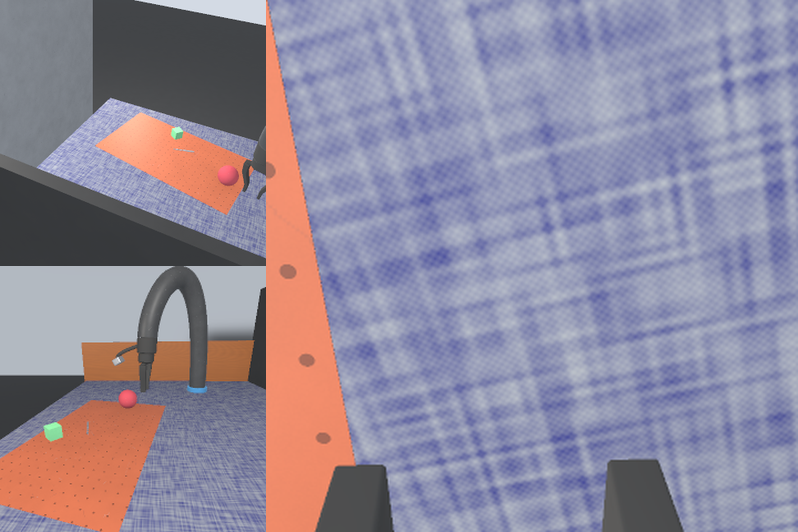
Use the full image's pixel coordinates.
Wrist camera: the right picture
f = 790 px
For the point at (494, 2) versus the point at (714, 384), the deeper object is the point at (714, 384).
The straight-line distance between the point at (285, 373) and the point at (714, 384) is 9.6 centimetres.
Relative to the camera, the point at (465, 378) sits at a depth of 17.5 centimetres.
